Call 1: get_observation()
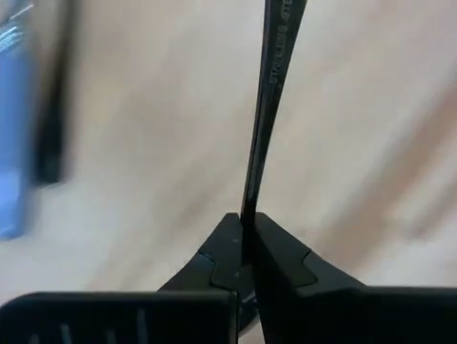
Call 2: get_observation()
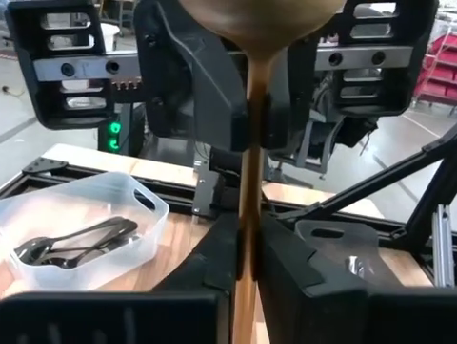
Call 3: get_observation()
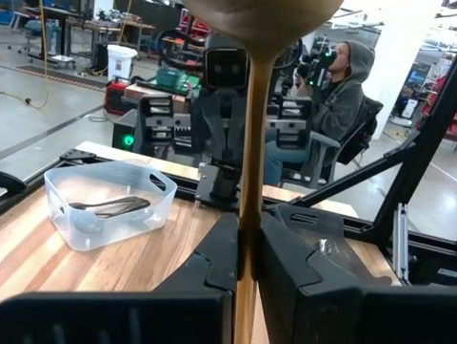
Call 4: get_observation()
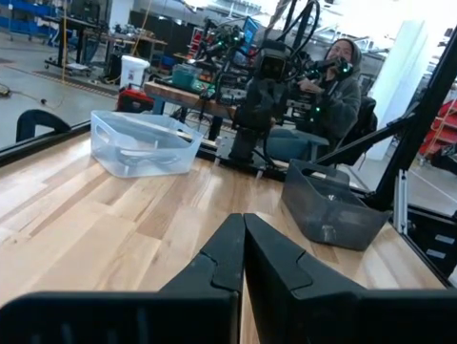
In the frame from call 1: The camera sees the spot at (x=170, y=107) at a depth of 15.2 cm.
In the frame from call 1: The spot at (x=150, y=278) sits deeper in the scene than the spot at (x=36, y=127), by 3.8 cm.
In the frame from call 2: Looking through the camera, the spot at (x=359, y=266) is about 48.5 cm away.
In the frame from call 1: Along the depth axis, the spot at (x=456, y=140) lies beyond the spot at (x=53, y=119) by 8.2 cm.
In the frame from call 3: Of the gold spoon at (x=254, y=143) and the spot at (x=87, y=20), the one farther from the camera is the spot at (x=87, y=20).
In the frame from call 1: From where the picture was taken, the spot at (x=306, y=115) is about 17.7 cm away.
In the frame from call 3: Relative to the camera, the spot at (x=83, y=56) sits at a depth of 526.9 cm.
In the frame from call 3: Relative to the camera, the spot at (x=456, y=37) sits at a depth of 471.9 cm.
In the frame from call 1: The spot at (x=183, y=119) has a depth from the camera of 15.5 cm.
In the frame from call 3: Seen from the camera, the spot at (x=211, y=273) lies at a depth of 6.3 cm.
